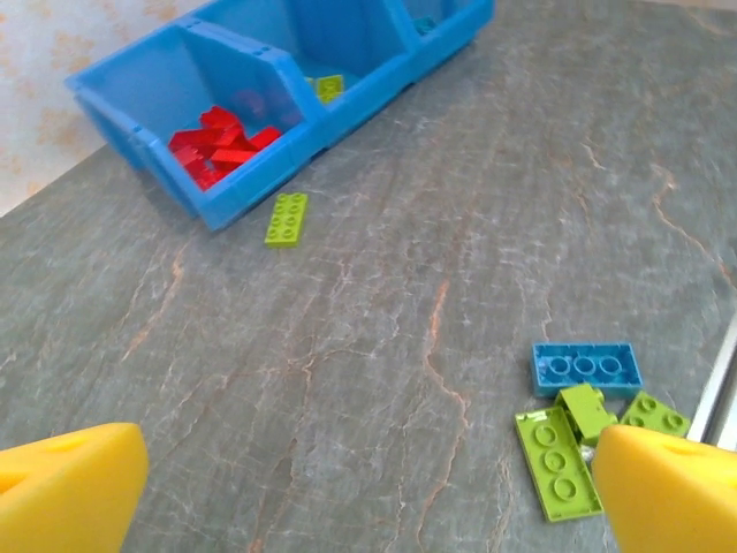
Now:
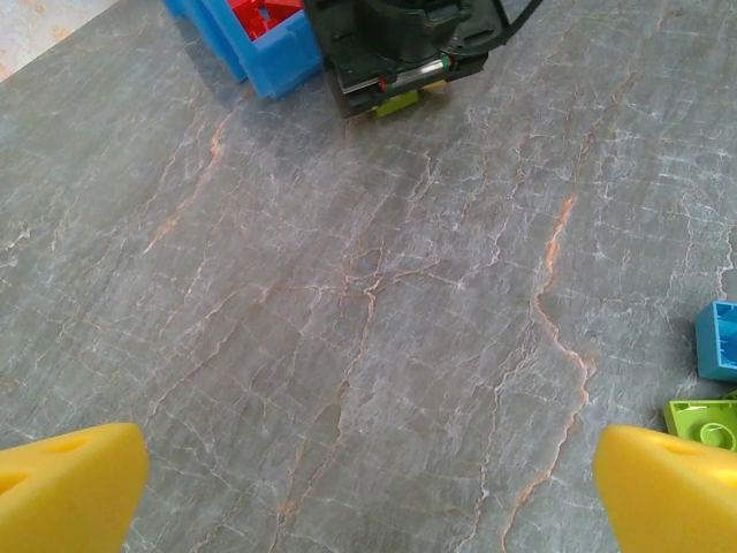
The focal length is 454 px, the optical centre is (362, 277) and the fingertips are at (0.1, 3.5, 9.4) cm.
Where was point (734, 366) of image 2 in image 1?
[554, 385]
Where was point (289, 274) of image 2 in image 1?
[244, 363]
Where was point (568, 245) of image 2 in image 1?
[445, 318]
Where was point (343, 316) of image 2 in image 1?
[288, 389]
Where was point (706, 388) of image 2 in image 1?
[541, 404]
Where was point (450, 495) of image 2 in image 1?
[378, 511]
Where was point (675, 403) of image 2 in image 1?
[518, 417]
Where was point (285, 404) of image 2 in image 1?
[247, 464]
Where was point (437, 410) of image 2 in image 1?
[363, 450]
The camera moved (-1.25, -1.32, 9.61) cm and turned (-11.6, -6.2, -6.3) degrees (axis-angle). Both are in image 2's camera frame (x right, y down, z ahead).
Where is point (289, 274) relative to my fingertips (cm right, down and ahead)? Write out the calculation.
Same point in image 1: (244, 363)
Lens distortion: small
With the camera's turn undone = (244, 363) rotated by (11.6, 6.2, 6.3) degrees = (293, 259)
Disparity in y = 259 - 274 = -15 px
Pixels from centre = 259 - 277 = -18 px
Depth = (focal length × move down - pixels from centre × move ahead) / disparity = (454 × (-1.32) - (-18) × 9.61) / (-15) = (-599.28 - (-172.98)) / (-15) = -426.3 / (-15) = 28.4 cm
Right of the camera = (x - centre x) × depth / focal length = (289 - 362) × 28.4 / 454 = -4.6 cm
Down from the camera = (y - centre y) × depth / focal length = (274 - 277) × 28.4 / 454 = -0.2 cm
From the fingertips = (right, down, depth) - fingertips = (-4.6, -0.2, 28.4) - (0.1, 3.5, 9.4) = (-4.7, -3.7, 19.0) cm
Between the fingers? no
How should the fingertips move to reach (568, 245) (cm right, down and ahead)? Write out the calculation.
Same point in image 1: (445, 318)
Lens distortion: small
With the camera's turn undone = (445, 318) rotated by (11.6, 6.2, 6.3) degrees = (497, 238)
Disparity in x = 497 - 568 = -71 px
Pixels from centre = 497 - 362 = 135 px
Depth = (focal length × move right - pixels from centre × move ahead) / disparity = (454 × (-1.25) - 135 × 9.61) / (-71) = (-567.5 - 1297.35) / (-71) = -1864.85 / (-71) = 26.3 cm
Right of the camera = (x - centre x) × depth / focal length = (568 - 362) × 26.3 / 454 = 11.9 cm
Down from the camera = (y - centre y) × depth / focal length = (245 - 277) × 26.3 / 454 = -1.9 cm
From the fingertips = (right, down, depth) - fingertips = (11.9, -1.9, 26.3) - (0.1, 3.5, 9.4) = (11.8, -5.4, 16.9) cm
Between the fingers? no
